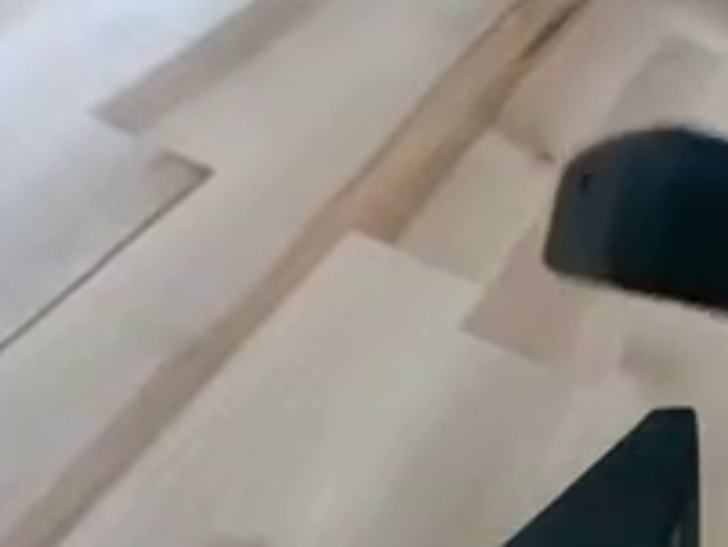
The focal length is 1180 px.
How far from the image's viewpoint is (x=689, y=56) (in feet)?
1.55

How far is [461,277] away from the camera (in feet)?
1.15

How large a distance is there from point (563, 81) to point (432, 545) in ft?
0.72

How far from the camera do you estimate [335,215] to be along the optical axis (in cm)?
36.2

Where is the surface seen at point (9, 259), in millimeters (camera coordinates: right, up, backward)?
(-85, 4, -331)

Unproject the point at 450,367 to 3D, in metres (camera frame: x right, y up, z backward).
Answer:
(0.024, -0.025, -0.321)

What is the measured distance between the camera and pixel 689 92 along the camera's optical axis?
1.481 feet

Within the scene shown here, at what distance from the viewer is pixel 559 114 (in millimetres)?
422

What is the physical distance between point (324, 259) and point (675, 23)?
22.9cm

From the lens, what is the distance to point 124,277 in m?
0.33

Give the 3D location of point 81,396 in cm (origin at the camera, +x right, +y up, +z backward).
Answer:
(-6.2, -2.8, -30.0)

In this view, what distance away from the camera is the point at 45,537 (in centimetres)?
27.0

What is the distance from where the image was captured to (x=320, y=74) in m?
0.42

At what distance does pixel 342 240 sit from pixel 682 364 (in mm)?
105

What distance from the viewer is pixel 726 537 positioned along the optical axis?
0.29m
